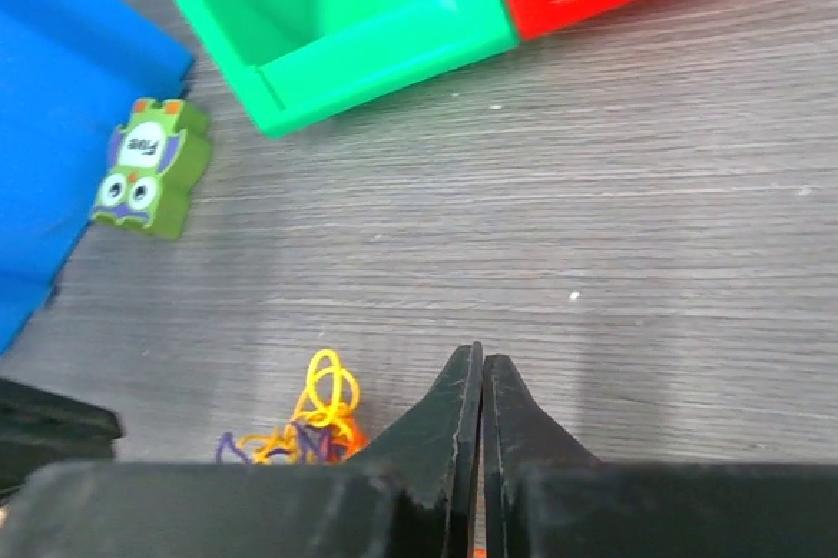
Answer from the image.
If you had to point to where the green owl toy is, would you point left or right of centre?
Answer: Left
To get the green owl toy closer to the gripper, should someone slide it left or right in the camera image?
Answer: Right
